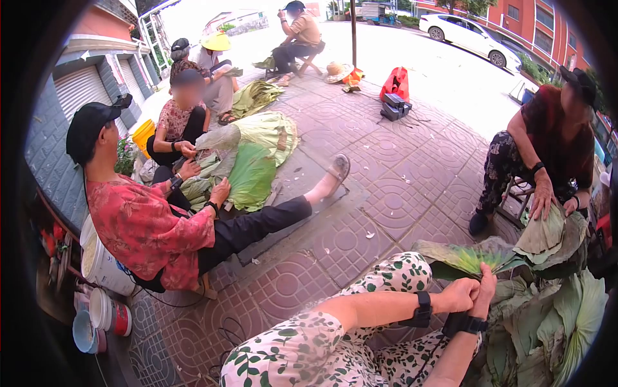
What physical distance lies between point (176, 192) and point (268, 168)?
53.3 cm

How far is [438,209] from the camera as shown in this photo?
927 mm

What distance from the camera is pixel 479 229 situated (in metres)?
0.849

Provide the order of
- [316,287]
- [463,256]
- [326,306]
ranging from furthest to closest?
[316,287] → [463,256] → [326,306]

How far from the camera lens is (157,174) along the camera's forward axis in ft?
2.407

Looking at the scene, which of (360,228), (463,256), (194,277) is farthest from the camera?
(360,228)

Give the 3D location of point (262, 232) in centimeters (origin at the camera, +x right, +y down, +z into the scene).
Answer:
(-24.3, 11.8, 76.0)

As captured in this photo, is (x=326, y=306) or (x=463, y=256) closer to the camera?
(x=326, y=306)

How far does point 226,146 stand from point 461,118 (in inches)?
82.61

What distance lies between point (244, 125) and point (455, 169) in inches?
55.49

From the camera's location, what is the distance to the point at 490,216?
791mm

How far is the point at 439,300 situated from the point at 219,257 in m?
0.727

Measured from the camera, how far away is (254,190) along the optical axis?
798mm

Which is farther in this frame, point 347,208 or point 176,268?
point 347,208

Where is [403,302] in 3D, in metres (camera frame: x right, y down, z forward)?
(0.147, 0.184, 0.313)

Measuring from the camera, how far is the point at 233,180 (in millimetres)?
826

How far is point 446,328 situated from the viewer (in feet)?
0.990

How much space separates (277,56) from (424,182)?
2297mm

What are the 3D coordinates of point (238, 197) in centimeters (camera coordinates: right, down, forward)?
(-35.0, -2.3, 76.1)

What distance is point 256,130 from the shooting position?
1.120 meters

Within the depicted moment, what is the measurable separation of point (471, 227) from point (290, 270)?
945 mm

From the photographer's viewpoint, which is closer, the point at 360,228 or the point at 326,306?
the point at 326,306

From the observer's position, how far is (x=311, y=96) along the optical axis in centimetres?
176.8
